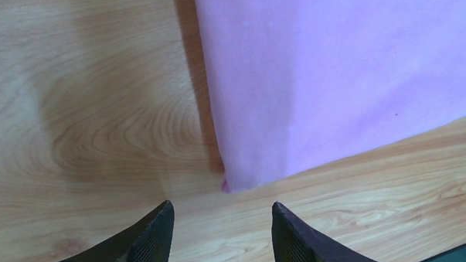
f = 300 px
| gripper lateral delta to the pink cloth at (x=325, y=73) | 5 centimeters to the right |
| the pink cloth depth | 14 centimeters |
